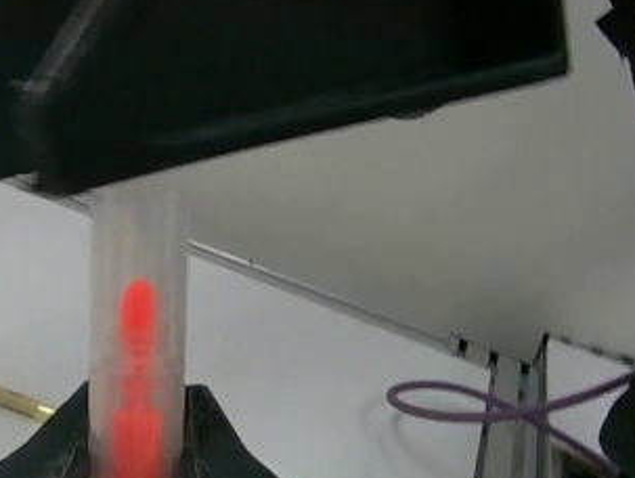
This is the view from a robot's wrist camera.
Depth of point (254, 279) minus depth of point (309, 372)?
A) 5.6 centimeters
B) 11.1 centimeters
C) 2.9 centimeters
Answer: B) 11.1 centimeters
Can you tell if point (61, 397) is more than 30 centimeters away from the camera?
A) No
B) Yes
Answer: B) Yes
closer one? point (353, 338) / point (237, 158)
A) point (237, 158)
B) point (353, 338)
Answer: B) point (353, 338)
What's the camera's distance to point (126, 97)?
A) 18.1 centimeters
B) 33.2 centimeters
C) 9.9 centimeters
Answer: C) 9.9 centimeters
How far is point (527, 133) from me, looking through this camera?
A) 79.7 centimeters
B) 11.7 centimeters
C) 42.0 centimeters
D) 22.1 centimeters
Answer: A) 79.7 centimeters
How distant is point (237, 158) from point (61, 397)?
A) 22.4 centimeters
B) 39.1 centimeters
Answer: B) 39.1 centimeters
